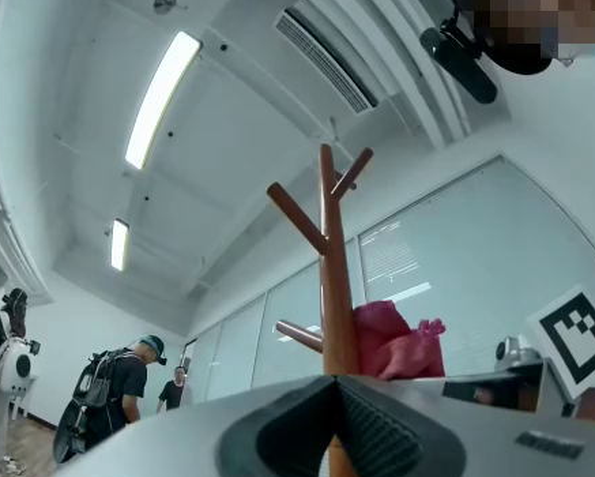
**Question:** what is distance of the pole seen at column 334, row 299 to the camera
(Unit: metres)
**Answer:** Maybe 0.166 m.

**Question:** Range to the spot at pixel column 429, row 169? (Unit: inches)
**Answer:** Maybe 44.6 in.

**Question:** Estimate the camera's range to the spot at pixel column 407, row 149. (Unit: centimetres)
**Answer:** Close to 143.4 cm.

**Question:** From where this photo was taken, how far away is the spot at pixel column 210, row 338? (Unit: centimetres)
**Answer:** Depth: 241.7 cm.

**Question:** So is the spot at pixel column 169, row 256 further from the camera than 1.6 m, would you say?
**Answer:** yes

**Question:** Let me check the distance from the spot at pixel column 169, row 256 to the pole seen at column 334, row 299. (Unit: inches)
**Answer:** Roughly 140.2 in in a straight line.

